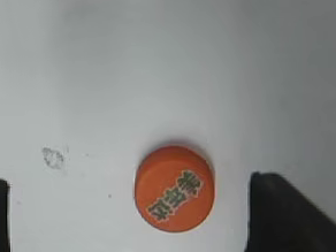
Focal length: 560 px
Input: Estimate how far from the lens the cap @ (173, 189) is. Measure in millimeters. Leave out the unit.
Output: 200
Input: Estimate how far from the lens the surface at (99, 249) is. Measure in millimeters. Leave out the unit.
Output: 221
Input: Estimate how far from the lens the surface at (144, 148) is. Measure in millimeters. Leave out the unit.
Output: 209
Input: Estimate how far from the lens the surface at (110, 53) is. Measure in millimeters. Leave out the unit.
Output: 199
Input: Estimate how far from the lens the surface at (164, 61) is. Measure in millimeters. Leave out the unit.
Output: 199
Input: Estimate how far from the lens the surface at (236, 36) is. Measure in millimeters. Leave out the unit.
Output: 196
